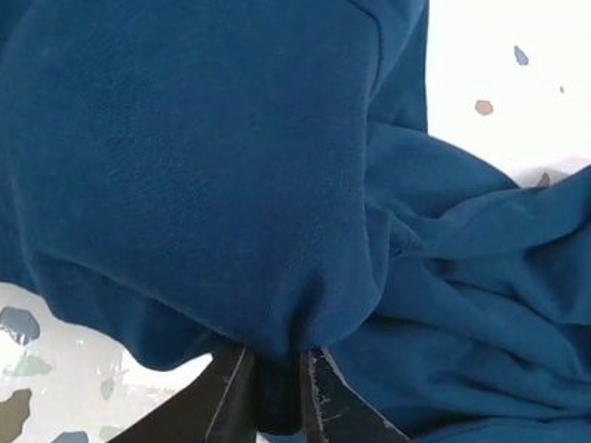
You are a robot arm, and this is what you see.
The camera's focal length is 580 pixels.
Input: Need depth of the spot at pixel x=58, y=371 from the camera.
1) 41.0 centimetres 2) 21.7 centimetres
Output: 2
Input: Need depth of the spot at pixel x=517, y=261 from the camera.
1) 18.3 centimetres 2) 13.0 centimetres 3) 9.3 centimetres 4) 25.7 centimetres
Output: 4
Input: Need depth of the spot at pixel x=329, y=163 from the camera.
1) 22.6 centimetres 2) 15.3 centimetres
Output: 2
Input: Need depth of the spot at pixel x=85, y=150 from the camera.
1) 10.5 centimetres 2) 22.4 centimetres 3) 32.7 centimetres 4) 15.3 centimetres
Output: 4
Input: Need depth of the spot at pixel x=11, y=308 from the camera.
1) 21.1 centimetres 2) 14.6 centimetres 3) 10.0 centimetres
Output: 1
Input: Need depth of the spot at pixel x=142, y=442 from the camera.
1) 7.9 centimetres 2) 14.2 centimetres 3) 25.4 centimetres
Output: 1
